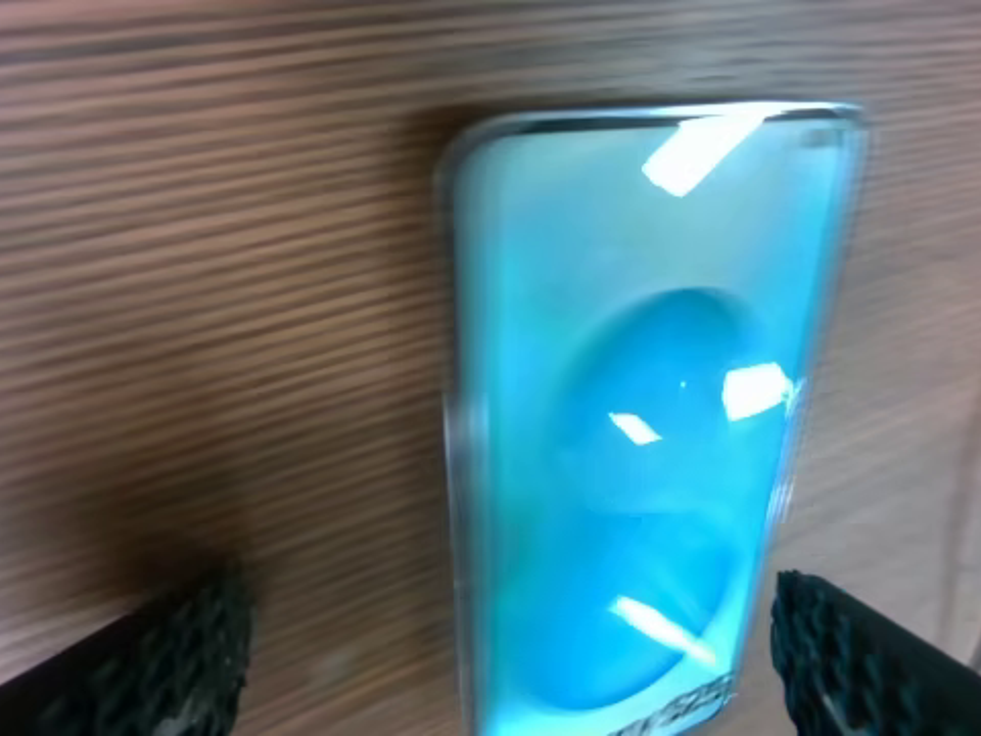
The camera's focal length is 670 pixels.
I'm teleoperating. How do I nudge the gripper in its own frame to get to the phone at (648, 217)?
Answer:
1.9 cm to the right, 5.0 cm up and 2.3 cm forward
